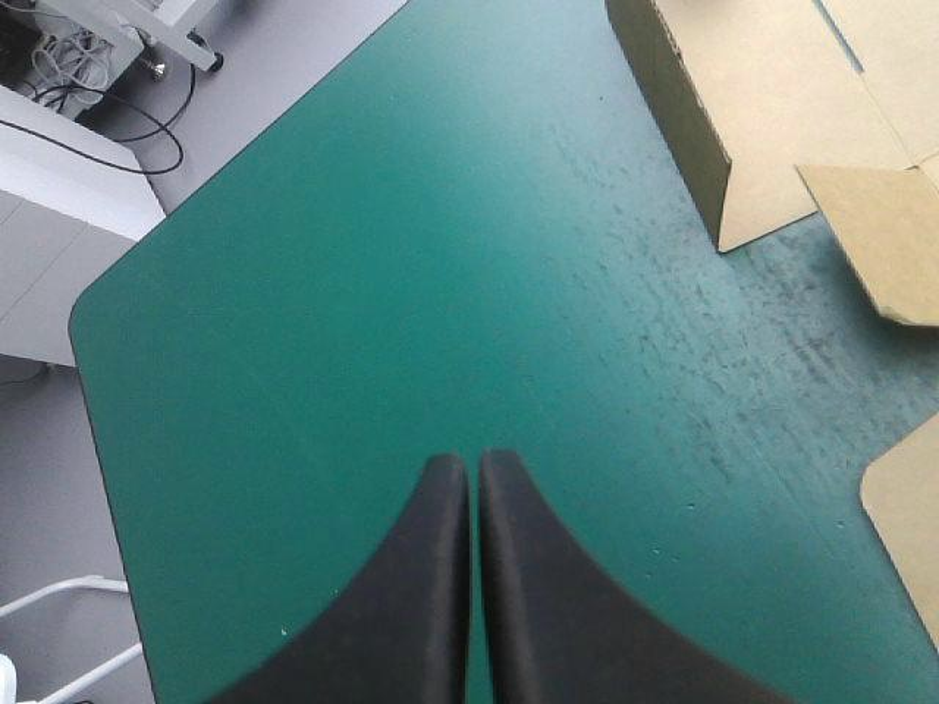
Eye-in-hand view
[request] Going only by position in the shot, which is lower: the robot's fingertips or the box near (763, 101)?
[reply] the robot's fingertips
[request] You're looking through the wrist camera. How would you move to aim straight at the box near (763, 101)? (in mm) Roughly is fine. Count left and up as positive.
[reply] -170, 39
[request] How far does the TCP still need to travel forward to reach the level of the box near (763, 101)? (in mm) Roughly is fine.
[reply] 324
